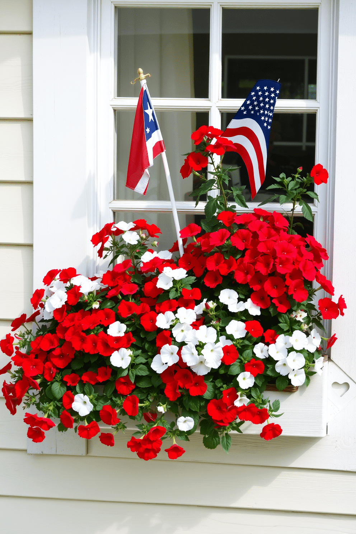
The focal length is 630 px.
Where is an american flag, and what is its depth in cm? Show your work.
Position in the image: (254, 130)
Endpoints: (252, 198), (261, 79)
Apparent size = √((261 - 252)² + (198 - 79)²) = 119 px
Physical size ≈ 30.3 cm
Distance from the camera = focal length · physical size / apparent size = 630 · 30.3 / 119 = 160.4 cm
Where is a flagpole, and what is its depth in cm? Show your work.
Position in the image: (169, 183)
Endpoints: (140, 70), (183, 252)
Apparent size = √((183 - 140)² + (252 - 70)²) = 187 px
Physical size ≈ 48.5 cm
Distance from the camera = focal length · physical size / apparent size = 630 · 48.5 / 187 = 163.4 cm
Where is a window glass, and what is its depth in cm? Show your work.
Position in the image: (269, 51)
Endpoints: (222, 48), (315, 52)
Apparent size = √((315 - 222)² + (52 - 48)²) = 93 px
Physical size ≈ 26.4 cm
Distance from the camera = focal length · physical size / apparent size = 630 · 26.4 / 93 = 178.8 cm
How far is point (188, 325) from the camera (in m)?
1.510
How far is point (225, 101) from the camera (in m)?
1.757
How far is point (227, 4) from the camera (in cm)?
174.4
